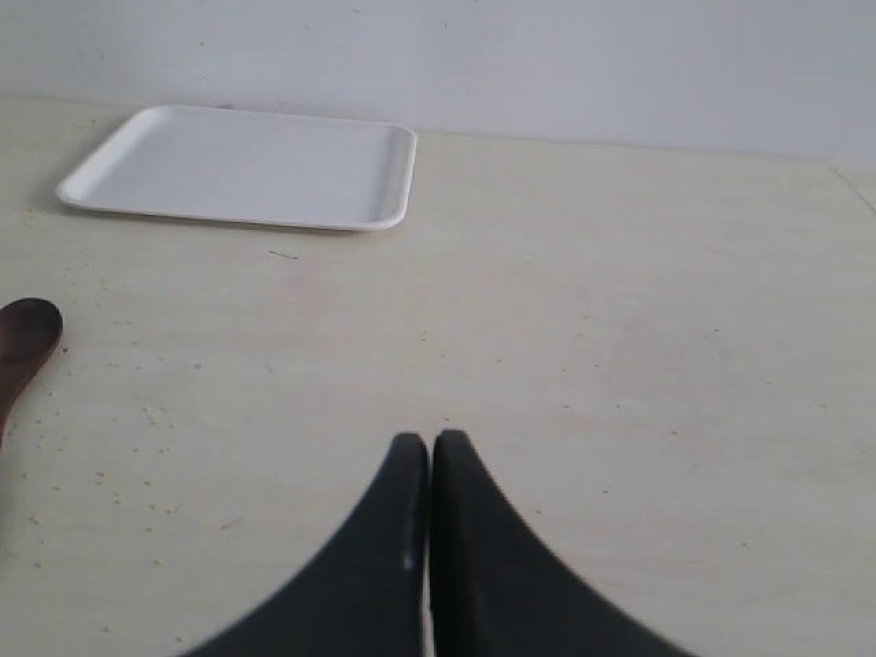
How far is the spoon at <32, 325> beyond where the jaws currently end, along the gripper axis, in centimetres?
25.9 centimetres
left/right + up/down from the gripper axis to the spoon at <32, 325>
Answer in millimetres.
left 226 millimetres / down 77 millimetres
